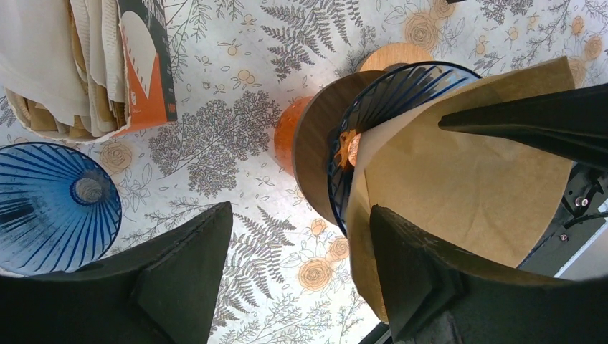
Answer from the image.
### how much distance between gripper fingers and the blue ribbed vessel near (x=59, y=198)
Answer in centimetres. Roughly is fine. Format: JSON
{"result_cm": 24}

